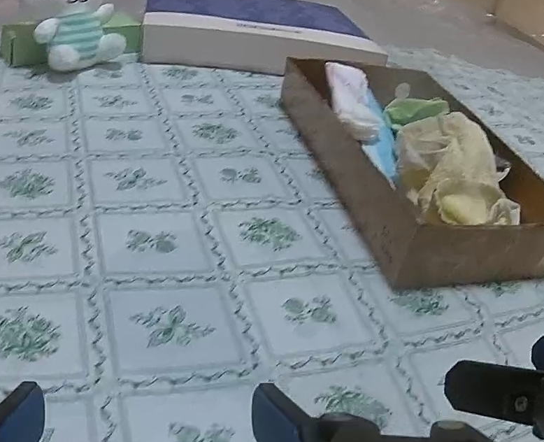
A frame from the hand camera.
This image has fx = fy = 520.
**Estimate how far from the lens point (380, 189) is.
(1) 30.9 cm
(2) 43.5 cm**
(2)

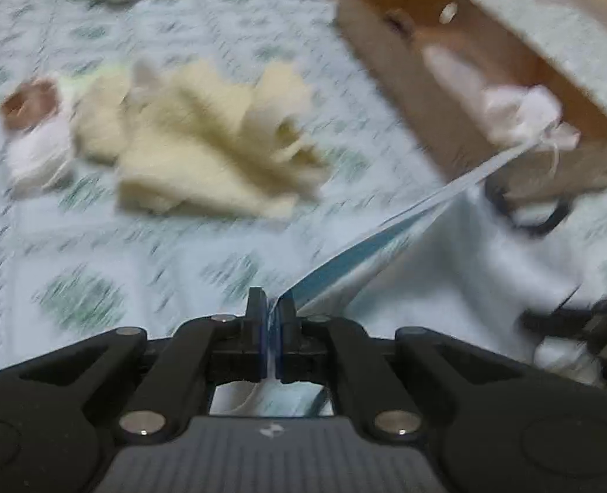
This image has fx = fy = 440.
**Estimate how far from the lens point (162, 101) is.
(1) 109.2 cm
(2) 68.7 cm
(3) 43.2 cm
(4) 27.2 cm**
(4)

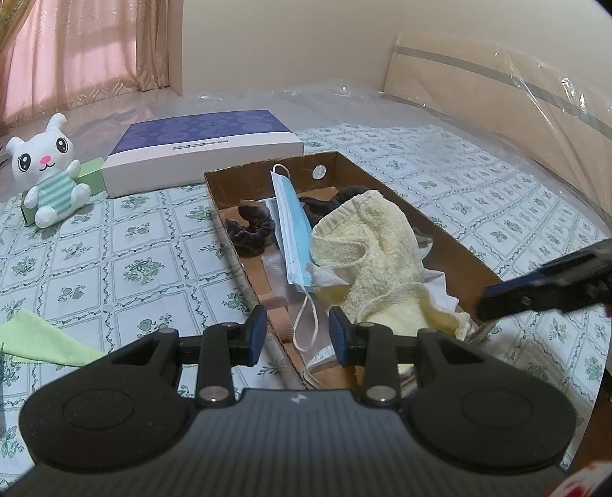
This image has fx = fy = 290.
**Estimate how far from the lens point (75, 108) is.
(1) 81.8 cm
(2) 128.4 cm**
(2)

